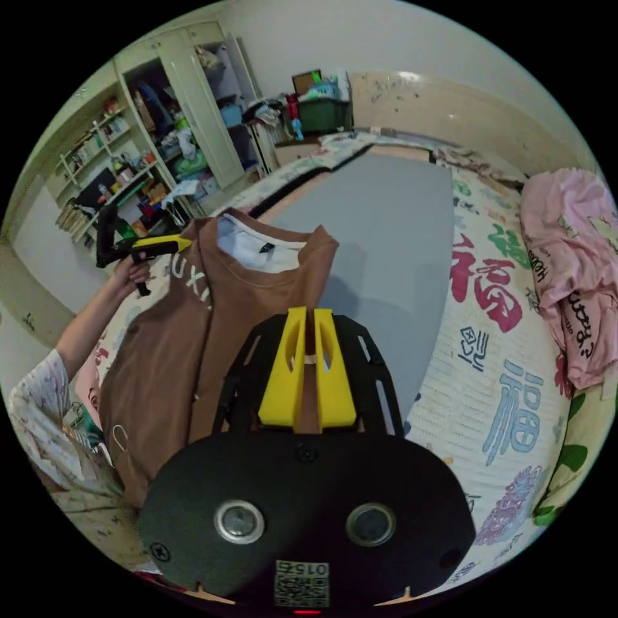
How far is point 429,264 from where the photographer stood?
13.73 inches

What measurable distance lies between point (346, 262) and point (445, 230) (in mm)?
330

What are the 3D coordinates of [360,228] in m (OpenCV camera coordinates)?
(0.147, -0.234, 0.446)

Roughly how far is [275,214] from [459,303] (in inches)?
23.30

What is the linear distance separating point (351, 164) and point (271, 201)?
0.52 meters

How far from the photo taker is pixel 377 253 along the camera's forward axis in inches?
15.36

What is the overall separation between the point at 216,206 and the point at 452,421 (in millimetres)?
2814

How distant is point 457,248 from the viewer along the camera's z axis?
35.6 cm

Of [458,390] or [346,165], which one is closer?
[458,390]

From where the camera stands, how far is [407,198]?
0.50m

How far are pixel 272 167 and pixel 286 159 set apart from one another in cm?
46.8

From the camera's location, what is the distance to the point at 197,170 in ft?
5.61

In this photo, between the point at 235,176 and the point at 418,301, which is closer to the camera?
the point at 418,301

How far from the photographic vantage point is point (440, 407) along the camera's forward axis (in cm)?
22.1

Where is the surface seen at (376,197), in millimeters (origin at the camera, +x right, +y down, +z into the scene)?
(241, -399, 520)

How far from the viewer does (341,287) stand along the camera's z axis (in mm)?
361

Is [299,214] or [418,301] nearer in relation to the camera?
[418,301]

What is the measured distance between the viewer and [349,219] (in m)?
0.47

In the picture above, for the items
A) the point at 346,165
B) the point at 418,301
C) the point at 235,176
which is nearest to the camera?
the point at 418,301

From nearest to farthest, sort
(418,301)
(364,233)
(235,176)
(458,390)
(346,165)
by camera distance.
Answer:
(458,390), (418,301), (364,233), (346,165), (235,176)

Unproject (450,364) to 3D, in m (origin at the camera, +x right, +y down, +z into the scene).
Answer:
(0.247, 0.084, 0.247)

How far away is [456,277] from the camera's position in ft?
1.04

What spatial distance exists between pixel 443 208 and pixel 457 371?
0.53 metres
